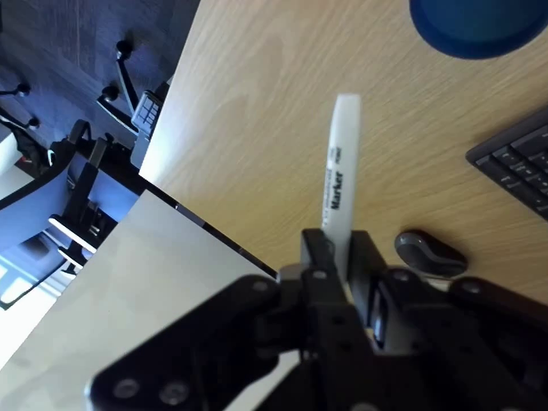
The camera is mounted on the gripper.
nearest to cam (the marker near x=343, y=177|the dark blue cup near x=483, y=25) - The marker.
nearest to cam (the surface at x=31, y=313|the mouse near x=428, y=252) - The mouse near x=428, y=252.
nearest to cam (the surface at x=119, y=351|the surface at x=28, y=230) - The surface at x=119, y=351.
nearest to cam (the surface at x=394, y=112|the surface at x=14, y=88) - The surface at x=394, y=112.
